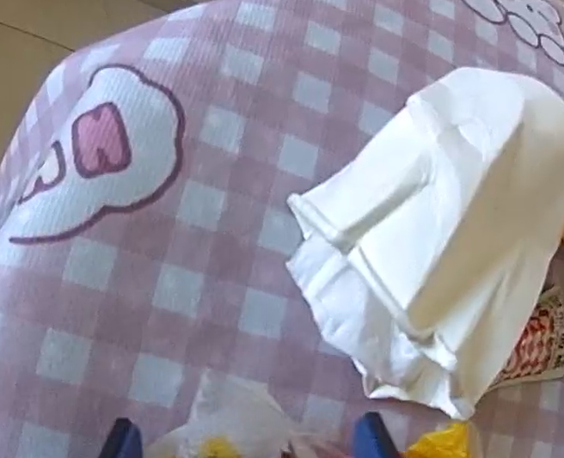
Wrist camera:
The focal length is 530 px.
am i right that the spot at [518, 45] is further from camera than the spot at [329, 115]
yes

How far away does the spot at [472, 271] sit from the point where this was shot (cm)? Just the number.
12.2

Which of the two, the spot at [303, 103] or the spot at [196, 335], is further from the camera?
spot at [303, 103]

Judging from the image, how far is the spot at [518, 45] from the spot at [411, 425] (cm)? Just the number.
17.6

